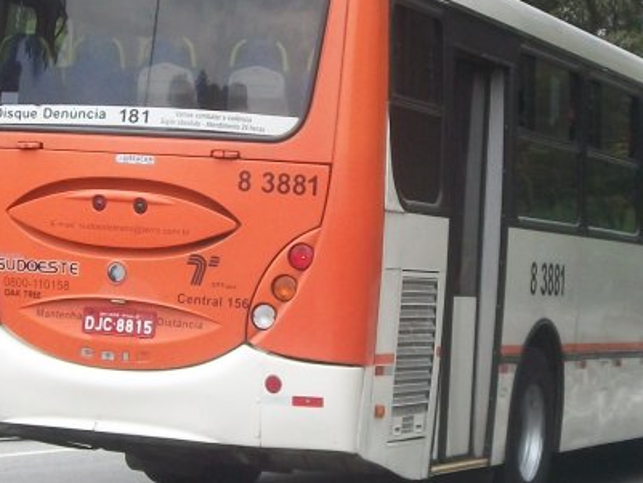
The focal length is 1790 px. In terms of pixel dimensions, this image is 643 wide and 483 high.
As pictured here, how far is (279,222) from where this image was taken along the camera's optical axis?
874 centimetres

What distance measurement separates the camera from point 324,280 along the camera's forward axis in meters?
8.65

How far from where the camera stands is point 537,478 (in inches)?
456

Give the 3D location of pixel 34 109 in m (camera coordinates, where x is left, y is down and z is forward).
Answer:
(1.48, -0.68, 9.22)

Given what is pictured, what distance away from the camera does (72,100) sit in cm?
916

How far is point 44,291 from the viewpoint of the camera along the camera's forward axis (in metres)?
9.00

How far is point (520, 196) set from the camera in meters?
11.0

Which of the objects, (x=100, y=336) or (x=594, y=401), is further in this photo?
(x=594, y=401)

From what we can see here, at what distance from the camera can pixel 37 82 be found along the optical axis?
9.29m

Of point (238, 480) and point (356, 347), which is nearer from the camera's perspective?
point (356, 347)

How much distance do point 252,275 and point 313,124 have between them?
31.5 inches

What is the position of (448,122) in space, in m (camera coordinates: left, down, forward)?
(-0.70, -0.66, 9.85)

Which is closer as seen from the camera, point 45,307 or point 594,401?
point 45,307

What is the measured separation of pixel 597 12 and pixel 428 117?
1774 cm

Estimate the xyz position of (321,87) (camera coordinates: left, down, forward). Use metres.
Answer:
(0.00, -0.76, 8.81)

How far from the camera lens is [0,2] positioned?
9.50 m

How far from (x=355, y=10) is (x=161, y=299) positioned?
172 centimetres

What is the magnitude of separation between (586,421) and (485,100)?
116 inches

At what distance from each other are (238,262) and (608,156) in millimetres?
4673

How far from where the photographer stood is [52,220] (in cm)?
902

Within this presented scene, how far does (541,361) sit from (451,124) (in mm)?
2277
